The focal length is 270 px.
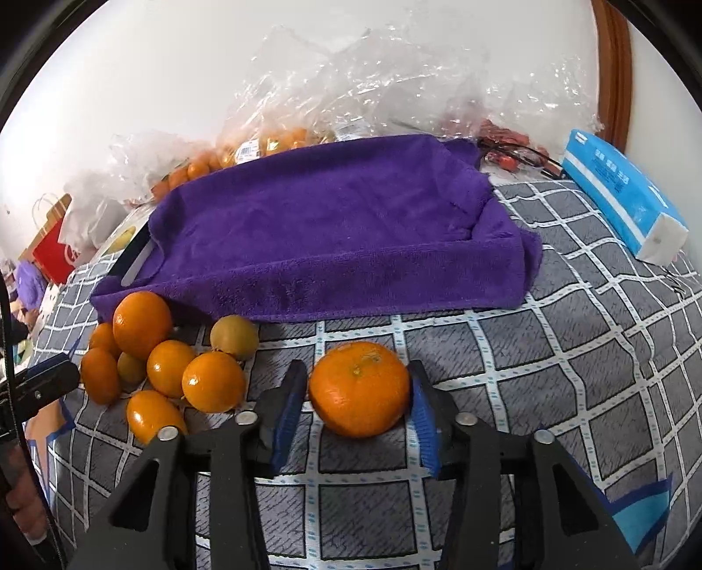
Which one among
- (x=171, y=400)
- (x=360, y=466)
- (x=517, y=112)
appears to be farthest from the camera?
(x=517, y=112)

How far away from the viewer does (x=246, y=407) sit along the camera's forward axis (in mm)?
123

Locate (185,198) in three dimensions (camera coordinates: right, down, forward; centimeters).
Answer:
(-21.7, -12.7, 27.8)

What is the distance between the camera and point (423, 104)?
25.1 centimetres

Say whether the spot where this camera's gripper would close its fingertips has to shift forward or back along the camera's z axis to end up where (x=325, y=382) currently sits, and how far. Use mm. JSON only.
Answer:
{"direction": "back", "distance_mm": 27}

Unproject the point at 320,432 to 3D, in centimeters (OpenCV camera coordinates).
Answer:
(-1.6, 5.9, 10.9)

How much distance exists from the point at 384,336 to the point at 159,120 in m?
0.623

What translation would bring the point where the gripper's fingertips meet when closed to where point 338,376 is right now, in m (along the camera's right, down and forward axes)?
(-0.008, -0.006, -0.027)

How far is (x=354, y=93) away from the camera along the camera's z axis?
27.4 cm

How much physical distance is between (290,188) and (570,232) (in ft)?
0.912

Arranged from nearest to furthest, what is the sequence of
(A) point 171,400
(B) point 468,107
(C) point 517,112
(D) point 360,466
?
(D) point 360,466
(A) point 171,400
(B) point 468,107
(C) point 517,112

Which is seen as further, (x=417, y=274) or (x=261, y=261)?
(x=261, y=261)

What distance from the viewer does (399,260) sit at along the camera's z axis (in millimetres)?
130

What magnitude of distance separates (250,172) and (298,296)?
22.4 cm

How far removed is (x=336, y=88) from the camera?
0.962 ft

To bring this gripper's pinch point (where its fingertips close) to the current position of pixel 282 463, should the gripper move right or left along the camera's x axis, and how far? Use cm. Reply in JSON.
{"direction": "left", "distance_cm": 2.3}

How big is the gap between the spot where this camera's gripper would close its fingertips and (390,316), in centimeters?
3.7

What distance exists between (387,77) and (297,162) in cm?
15.4

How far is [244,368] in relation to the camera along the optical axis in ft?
0.457

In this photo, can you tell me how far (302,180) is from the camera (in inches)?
10.92

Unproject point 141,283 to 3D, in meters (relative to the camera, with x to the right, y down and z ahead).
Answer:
(-0.205, -0.014, 0.198)

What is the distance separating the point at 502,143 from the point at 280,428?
0.359m

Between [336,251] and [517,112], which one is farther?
[517,112]

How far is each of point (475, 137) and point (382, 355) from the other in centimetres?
30.2

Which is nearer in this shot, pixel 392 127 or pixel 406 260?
pixel 406 260

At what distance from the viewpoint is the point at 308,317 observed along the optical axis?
149 mm

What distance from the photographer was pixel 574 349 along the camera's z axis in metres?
0.108
